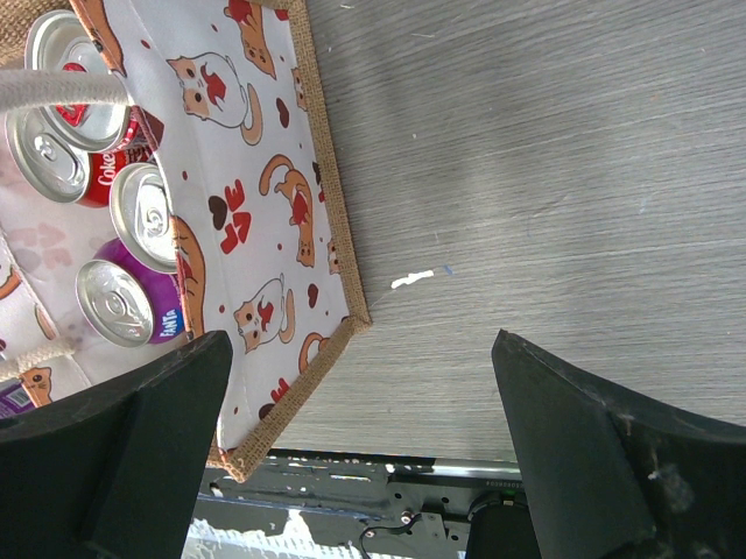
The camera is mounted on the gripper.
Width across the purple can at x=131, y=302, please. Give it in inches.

2.4 in

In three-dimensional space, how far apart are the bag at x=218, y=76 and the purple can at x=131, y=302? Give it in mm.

128 mm

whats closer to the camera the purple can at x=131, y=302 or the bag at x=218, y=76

The bag

